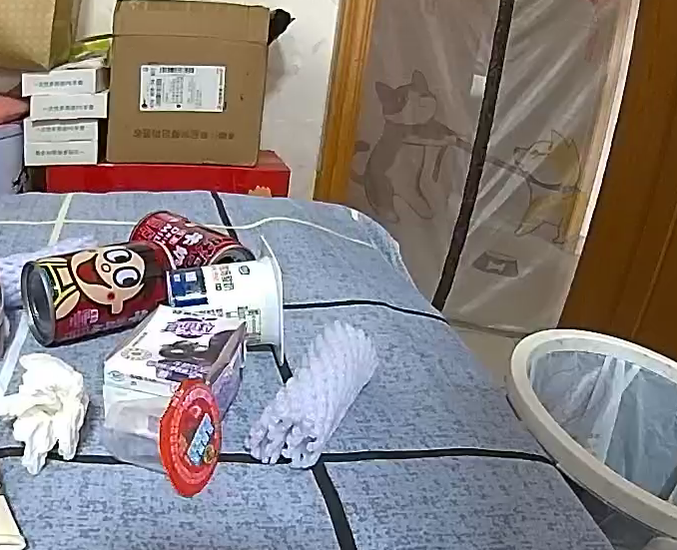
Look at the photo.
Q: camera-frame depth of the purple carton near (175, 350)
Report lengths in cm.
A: 28.3
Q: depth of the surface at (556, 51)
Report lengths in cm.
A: 146.0
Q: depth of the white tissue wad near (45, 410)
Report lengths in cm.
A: 23.5
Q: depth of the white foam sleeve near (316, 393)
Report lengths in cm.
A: 27.3
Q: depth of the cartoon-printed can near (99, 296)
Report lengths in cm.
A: 33.0
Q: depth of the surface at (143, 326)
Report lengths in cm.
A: 29.6
